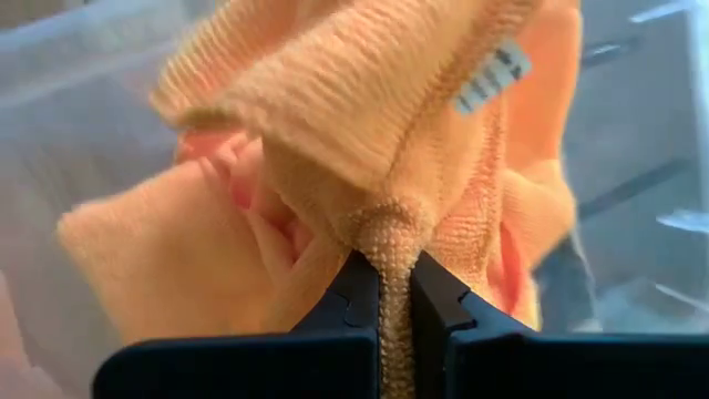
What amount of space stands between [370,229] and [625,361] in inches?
2.58

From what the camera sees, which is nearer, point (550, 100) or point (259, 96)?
point (259, 96)

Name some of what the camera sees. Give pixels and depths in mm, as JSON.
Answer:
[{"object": "small grey sewn-in tag", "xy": [491, 77], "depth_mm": 113}, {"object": "orange towel", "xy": [366, 144], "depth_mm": 99}]

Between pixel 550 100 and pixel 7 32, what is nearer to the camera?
pixel 550 100

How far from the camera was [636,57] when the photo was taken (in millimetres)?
291

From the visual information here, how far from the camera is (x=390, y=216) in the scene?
0.318 ft

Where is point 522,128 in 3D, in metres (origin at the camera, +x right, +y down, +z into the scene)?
(0.074, -0.033, 0.164)

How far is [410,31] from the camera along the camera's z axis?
10.0 cm

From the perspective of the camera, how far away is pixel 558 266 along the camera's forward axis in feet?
1.024

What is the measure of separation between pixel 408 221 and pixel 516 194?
70mm

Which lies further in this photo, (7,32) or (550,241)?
(7,32)

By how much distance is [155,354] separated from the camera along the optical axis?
3.4cm

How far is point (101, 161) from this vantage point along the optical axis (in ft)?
0.718

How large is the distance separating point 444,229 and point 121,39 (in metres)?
0.218

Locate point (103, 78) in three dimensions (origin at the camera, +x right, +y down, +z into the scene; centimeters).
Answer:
(-15.3, -7.3, 21.1)

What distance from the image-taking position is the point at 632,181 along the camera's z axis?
316 millimetres

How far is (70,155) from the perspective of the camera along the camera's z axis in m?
0.215
